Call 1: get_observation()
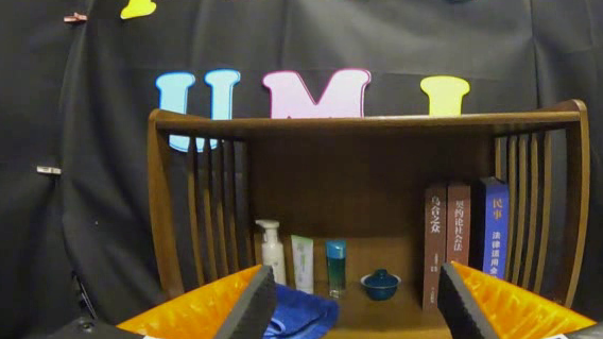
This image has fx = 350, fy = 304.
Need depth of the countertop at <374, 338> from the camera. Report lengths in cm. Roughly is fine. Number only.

49

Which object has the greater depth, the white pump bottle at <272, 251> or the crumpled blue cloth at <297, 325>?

white pump bottle

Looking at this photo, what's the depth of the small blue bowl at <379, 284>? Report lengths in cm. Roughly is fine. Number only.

61

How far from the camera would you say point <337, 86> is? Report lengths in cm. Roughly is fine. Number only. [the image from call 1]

106

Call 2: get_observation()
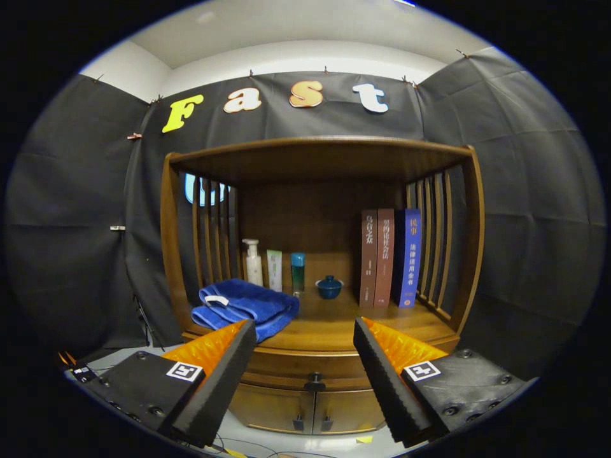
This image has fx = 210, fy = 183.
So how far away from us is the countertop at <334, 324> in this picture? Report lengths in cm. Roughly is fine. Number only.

39

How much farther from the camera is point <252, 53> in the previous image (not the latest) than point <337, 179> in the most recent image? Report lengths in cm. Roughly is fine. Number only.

55

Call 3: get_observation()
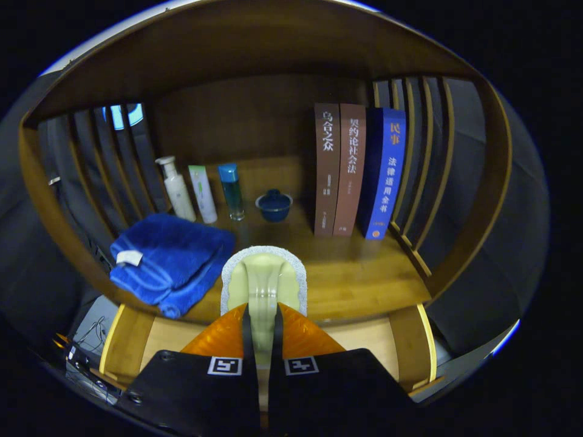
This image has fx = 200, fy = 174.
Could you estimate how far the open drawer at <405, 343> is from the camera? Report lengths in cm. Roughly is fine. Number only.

23

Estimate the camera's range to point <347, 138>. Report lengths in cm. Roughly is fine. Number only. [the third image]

26

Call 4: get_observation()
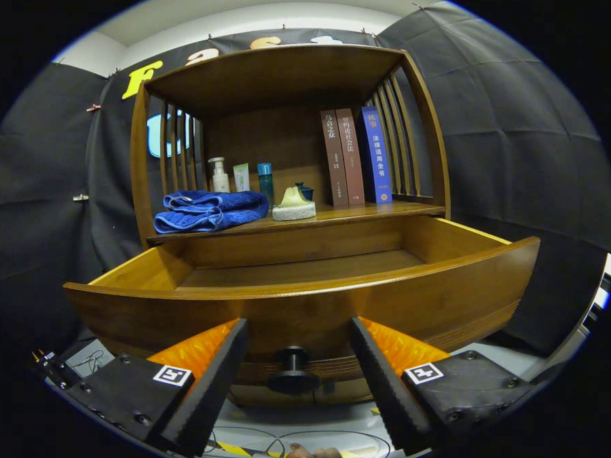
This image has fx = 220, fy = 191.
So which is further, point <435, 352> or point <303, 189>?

point <303, 189>

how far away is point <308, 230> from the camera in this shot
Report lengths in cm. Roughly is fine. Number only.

45

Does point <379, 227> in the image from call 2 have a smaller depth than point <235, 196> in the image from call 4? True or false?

False

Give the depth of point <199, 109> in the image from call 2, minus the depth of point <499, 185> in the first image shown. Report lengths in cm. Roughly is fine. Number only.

51

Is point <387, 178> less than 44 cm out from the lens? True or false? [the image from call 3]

True

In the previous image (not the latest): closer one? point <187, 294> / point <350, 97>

point <187, 294>

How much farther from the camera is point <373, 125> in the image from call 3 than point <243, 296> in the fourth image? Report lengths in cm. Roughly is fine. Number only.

14

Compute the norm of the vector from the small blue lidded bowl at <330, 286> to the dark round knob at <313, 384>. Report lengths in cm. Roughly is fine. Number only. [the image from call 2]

29

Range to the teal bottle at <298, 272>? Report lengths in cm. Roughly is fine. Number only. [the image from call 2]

55

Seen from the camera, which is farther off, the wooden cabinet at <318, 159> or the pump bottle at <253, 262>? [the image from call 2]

pump bottle

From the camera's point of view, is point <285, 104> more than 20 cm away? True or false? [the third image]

True

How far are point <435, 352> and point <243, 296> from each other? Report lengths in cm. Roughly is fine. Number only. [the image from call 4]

12

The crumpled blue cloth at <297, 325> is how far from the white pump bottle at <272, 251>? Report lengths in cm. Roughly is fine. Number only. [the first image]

23

